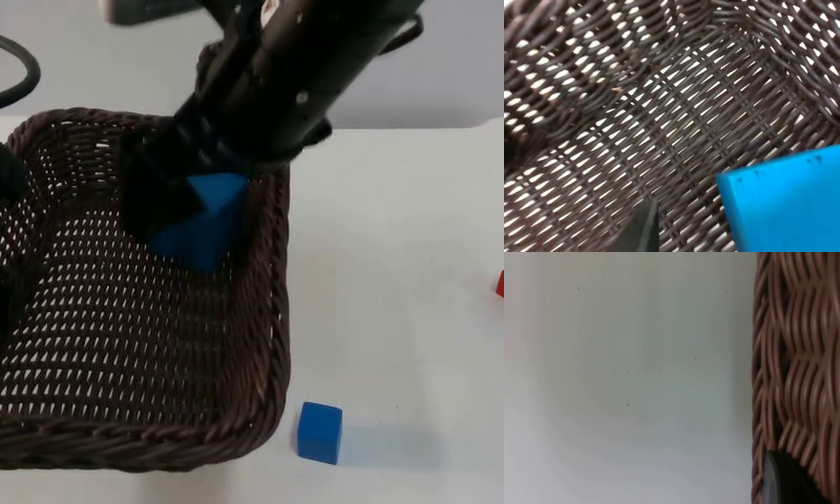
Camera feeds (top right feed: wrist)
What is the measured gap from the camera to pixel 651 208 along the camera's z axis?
0.108 m
